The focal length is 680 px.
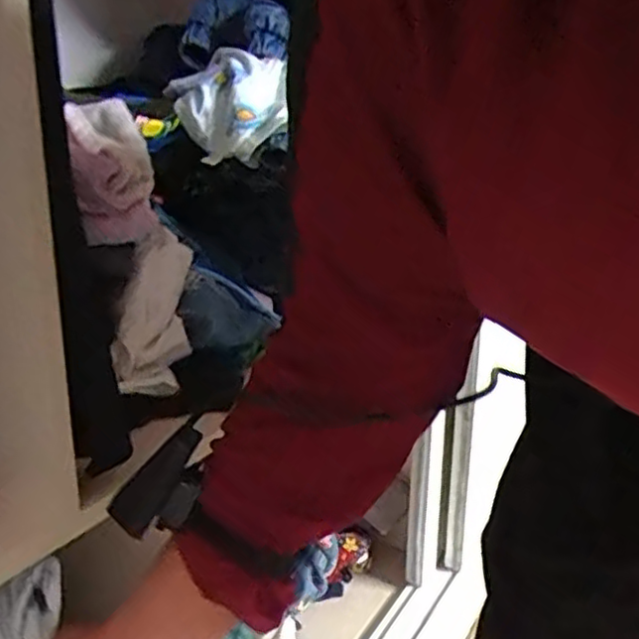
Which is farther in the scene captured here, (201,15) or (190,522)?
(201,15)

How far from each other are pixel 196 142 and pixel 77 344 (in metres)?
0.377

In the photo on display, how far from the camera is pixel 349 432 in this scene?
38.4 cm

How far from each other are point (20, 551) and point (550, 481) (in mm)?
412

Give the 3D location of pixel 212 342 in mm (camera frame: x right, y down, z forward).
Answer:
(-107, 23, 679)

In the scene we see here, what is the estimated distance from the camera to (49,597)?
47.9 centimetres

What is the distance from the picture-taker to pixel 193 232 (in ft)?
2.706

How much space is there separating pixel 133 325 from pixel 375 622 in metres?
0.617

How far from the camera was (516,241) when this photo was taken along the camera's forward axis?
0.254 m

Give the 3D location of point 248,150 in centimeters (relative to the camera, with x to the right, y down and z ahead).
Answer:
(-7.7, -18.4, 74.0)

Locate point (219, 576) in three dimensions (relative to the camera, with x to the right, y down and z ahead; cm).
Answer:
(-5.8, 15.0, 39.6)

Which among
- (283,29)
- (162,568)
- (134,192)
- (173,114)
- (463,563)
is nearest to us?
(162,568)

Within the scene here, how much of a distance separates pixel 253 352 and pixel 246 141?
0.230 meters

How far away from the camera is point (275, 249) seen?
83.1 cm

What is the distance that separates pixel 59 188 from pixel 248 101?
38.3cm

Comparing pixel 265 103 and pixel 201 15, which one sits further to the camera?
pixel 201 15

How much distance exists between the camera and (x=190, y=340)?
650mm

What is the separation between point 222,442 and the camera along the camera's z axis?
0.424 m

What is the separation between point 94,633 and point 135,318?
27.4cm

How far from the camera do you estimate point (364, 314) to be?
0.331 m

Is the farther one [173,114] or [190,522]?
[173,114]

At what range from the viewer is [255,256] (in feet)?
2.740

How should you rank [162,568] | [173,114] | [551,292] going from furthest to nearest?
[173,114], [162,568], [551,292]
